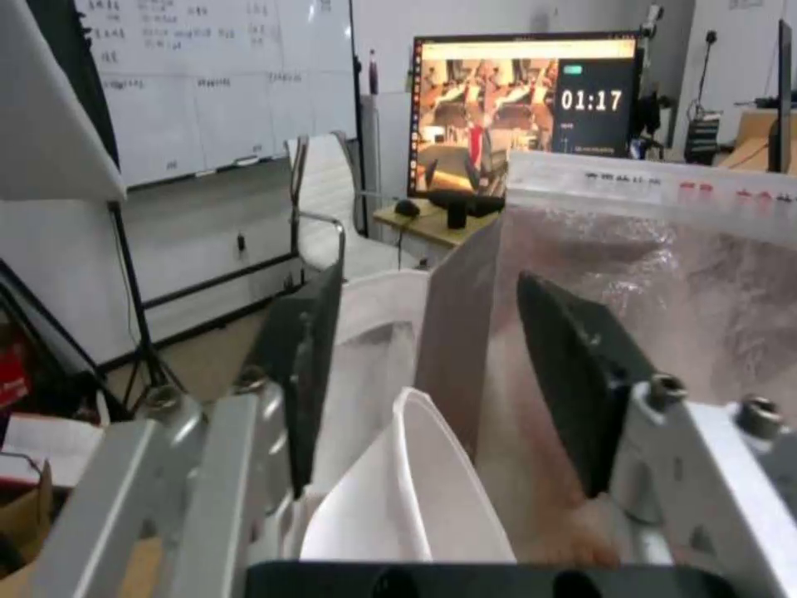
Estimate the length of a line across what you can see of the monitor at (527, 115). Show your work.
True size ≈ 63.2 cm
Edge pixels: (411, 118), (631, 113)
Size in the image = sqrt((631 - 411)^2 + (118 - 113)^2) = 220 px
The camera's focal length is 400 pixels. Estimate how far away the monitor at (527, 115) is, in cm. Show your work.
Distance = focal length * true size / size in the image = 400 * 63.2 / 220 = 114.9 cm
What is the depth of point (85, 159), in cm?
121.6
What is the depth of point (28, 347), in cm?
201.4
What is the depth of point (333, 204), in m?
2.48
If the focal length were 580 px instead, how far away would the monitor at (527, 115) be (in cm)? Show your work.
Distance = focal length * true size / size in the image = 580 * 63.2 / 220 = 166.6 cm
